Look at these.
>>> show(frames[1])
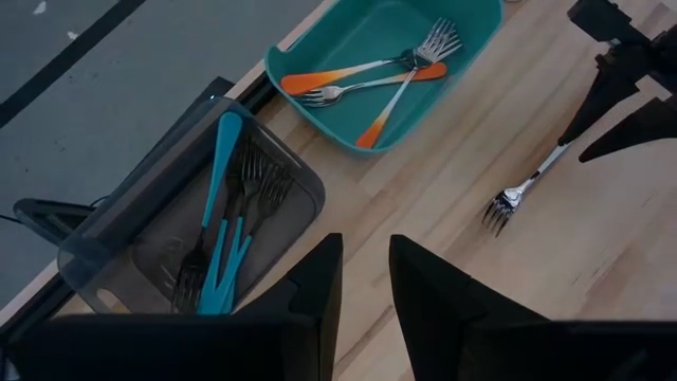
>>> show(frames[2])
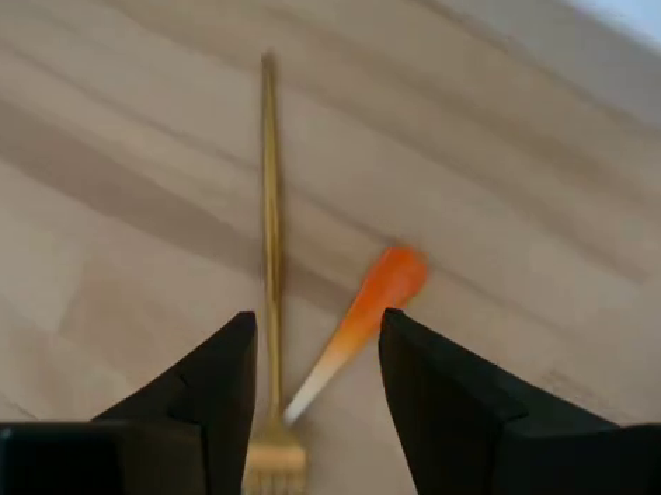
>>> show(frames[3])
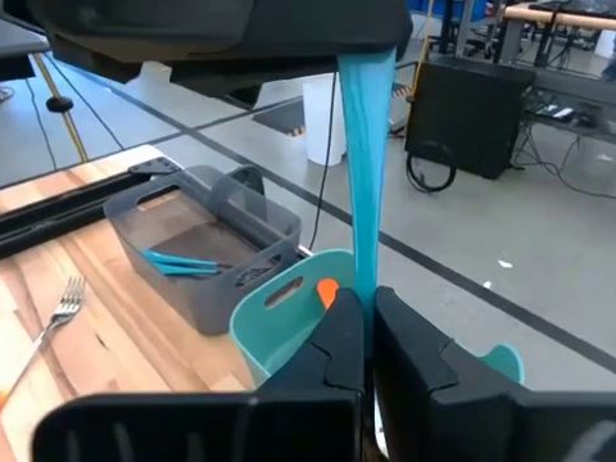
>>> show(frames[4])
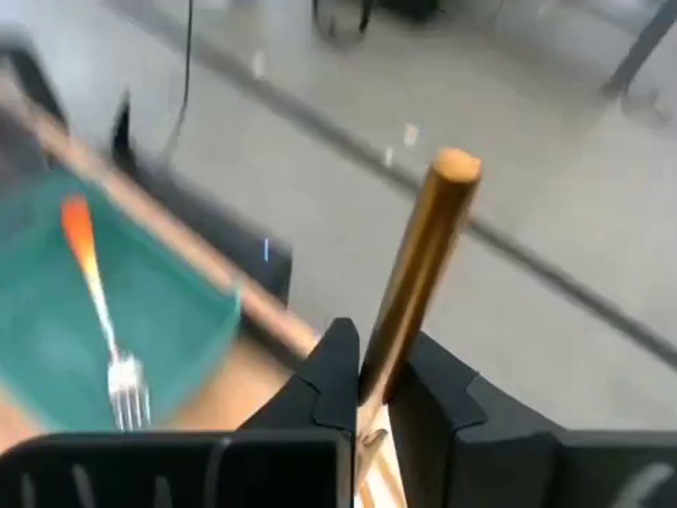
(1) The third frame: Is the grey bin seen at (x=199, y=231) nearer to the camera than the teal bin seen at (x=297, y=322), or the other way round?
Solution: The teal bin is closer to the camera.
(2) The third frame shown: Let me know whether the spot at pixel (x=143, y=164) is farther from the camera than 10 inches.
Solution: Yes
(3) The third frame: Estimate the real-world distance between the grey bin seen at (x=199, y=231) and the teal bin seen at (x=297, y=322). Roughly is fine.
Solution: Estimated: 9 inches.
